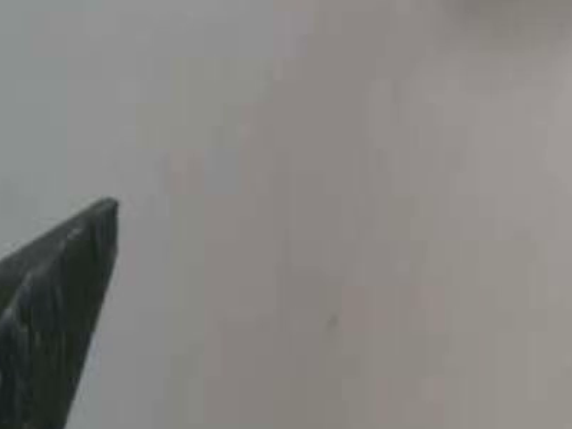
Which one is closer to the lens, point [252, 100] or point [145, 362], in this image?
Point [252, 100] sits closer.
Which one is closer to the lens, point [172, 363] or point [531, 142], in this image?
Point [531, 142] sits closer.
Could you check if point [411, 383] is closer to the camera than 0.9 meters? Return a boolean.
True
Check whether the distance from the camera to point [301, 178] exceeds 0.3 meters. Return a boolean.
True
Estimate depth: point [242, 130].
0.433 meters or so.
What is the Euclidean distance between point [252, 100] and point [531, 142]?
Around 0.173 meters.
